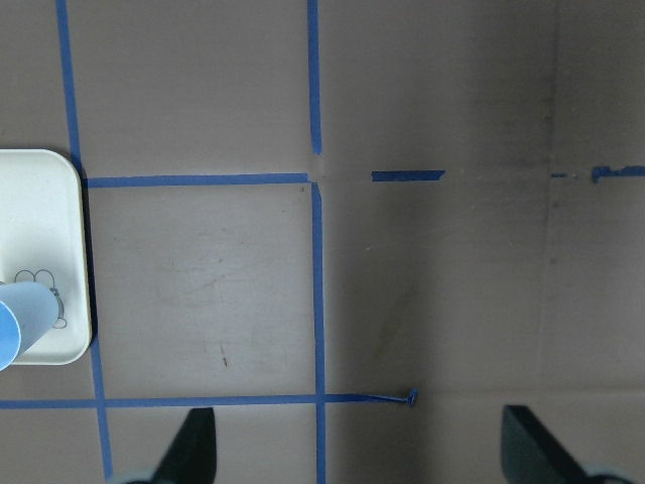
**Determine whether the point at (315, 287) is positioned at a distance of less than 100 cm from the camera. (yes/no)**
Yes

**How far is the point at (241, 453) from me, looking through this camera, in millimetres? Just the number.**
521

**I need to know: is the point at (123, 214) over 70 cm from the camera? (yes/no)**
No

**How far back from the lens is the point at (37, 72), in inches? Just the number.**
17.9

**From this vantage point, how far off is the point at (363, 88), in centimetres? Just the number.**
45.9

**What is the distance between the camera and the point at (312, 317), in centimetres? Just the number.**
49.6

